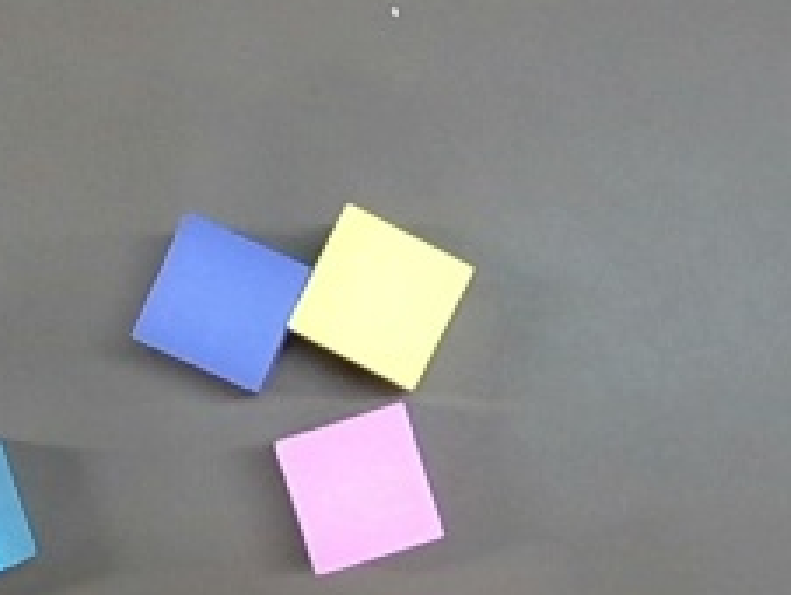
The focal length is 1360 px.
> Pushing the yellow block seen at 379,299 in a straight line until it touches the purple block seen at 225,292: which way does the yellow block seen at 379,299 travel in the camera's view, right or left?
left
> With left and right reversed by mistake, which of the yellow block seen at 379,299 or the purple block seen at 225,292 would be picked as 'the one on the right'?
the purple block
